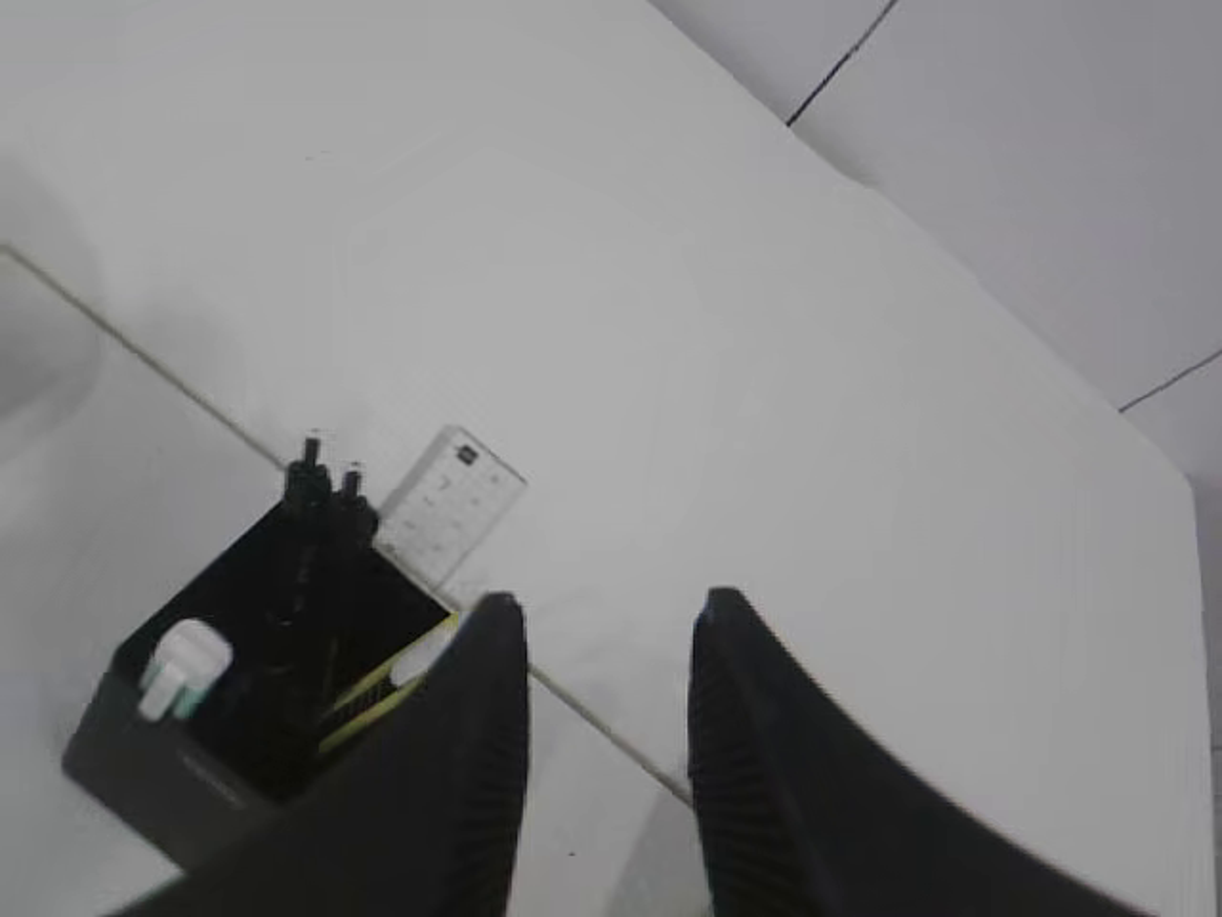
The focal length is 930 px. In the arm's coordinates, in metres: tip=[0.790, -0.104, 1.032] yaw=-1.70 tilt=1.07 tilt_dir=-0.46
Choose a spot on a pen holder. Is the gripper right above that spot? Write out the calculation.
Pen holder: pixel (193, 782)
Spot straight below the gripper: (190, 860)
Error right in the picture ~ -0.015 m
Error up in the picture ~ 0.010 m
Picture right, in the arm's axes = (cos(yaw), sin(yaw)) = (cos(-1.70), sin(-1.70)) = (-0.129, -0.992)
Picture up, in the arm's axes = (-sin(yaw), cos(yaw)) = (0.992, -0.129)
Move = error right * picture right + error up * picture up = -0.015 * (-0.129, -0.992) + 0.010 * (0.992, -0.129) = (0.012, 0.014) m
Target = tip + move = (0.790, -0.104) + (0.012, 0.014) = (0.802, -0.090) m
Length of the move = sqrt(0.012**2 + 0.014**2) = 0.018 m
Lined up (within 0.02 m)? 0.018 < 0.02, so yes
